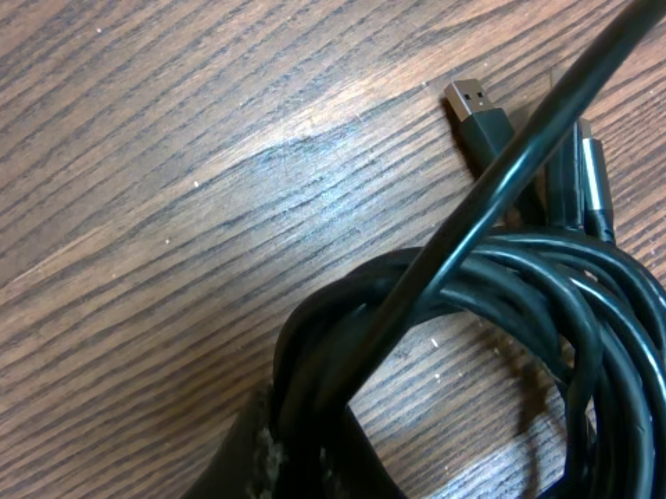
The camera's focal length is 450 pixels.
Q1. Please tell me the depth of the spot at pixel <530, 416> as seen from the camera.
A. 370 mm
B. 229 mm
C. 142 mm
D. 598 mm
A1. C

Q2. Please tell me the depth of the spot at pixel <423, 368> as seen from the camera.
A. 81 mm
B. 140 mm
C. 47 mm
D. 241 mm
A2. B

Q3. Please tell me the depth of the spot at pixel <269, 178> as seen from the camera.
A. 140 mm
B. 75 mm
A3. A

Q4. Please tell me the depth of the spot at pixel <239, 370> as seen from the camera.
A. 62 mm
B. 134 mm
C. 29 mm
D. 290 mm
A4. B

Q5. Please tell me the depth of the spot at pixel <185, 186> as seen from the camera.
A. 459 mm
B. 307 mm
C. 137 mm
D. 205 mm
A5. C

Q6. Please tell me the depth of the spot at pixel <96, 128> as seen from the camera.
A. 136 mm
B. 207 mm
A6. A

